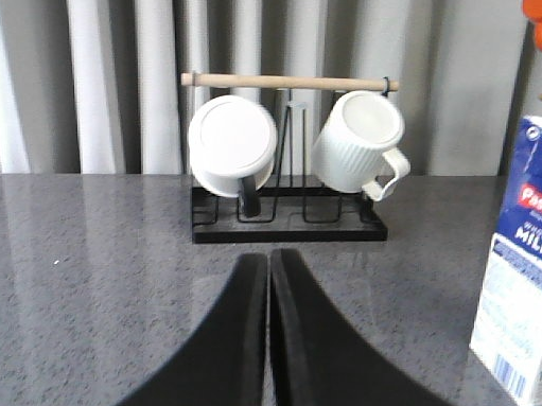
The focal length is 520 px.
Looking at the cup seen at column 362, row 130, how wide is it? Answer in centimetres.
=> 9.8 centimetres, roughly.
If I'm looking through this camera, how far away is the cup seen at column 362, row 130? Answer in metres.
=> Estimated at 0.526 metres.
